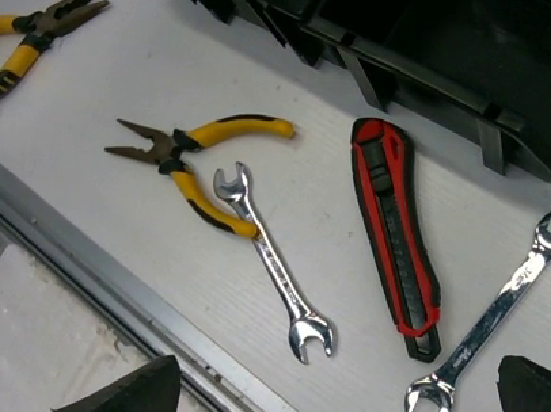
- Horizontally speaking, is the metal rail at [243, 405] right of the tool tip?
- no
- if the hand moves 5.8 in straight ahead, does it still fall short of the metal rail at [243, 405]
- no
